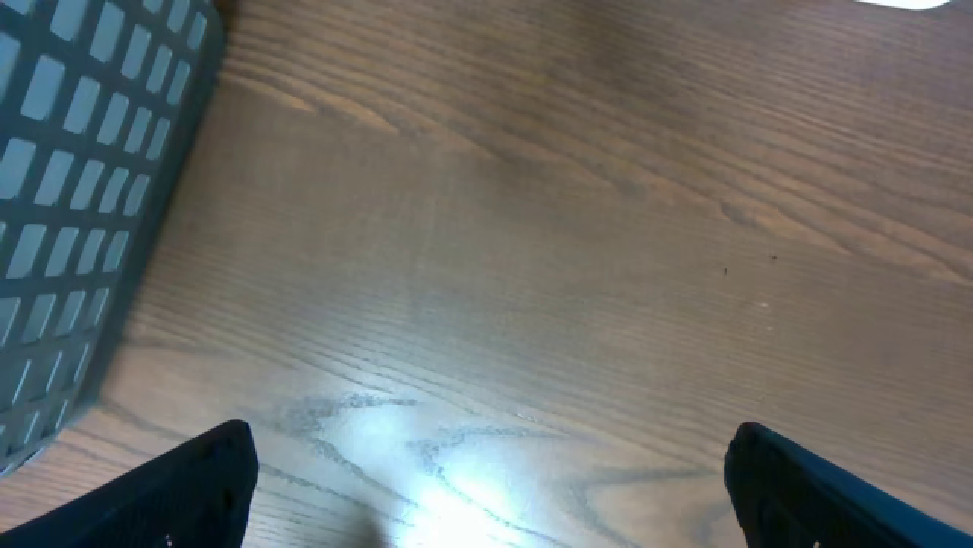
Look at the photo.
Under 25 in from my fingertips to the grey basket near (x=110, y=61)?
yep
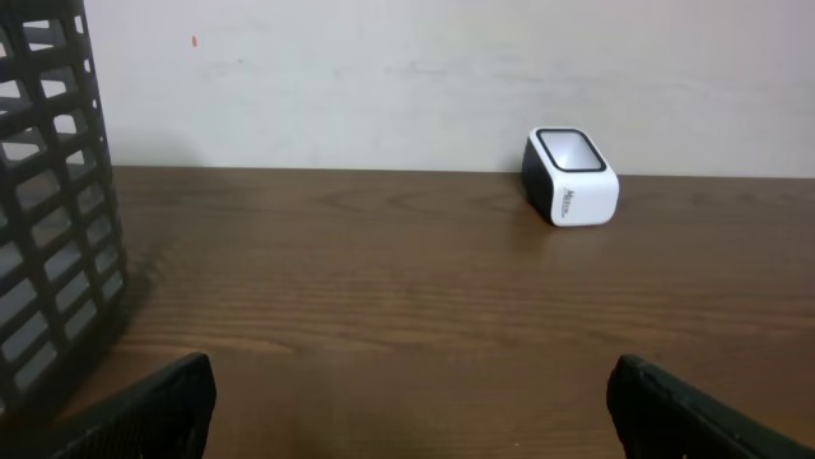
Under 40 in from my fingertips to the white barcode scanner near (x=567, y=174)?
yep
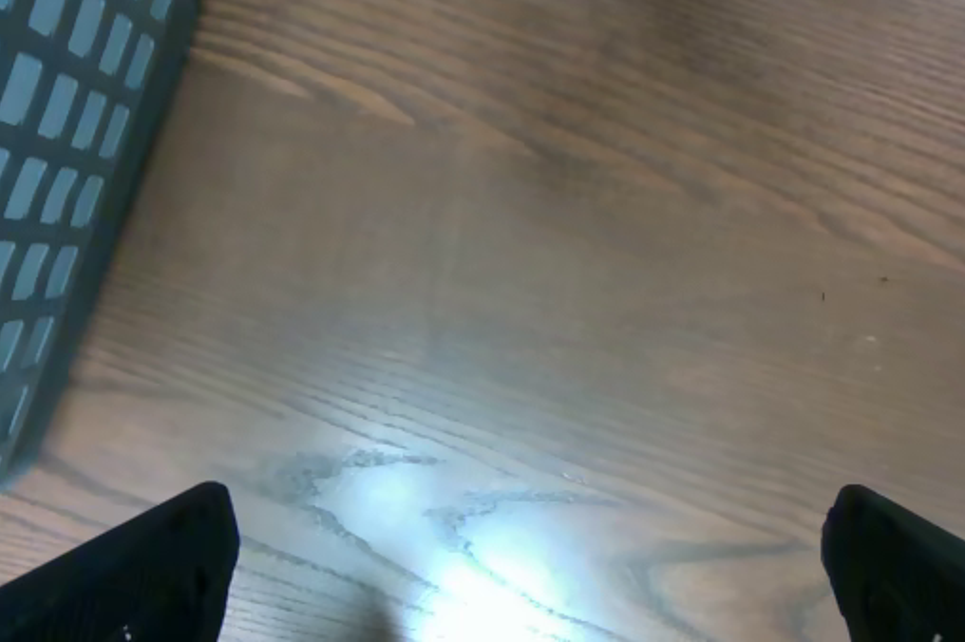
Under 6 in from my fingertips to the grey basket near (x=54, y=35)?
nope
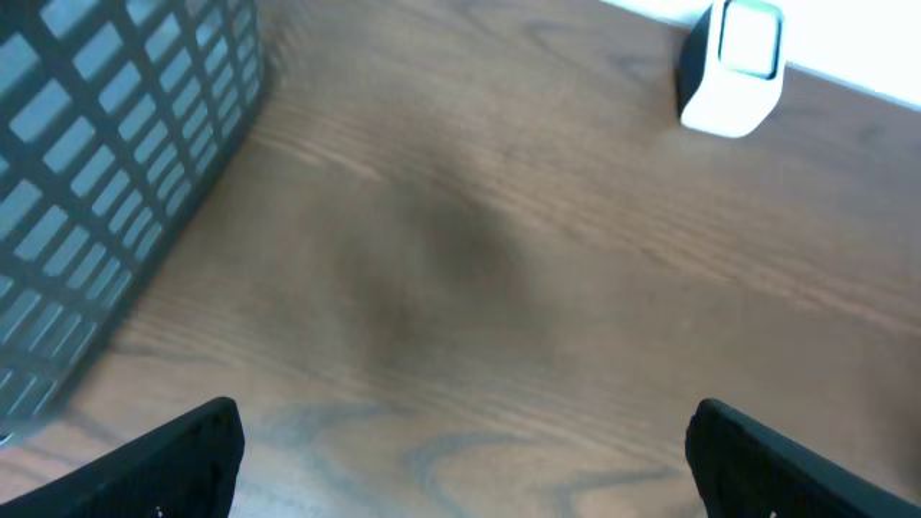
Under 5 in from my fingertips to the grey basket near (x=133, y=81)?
nope
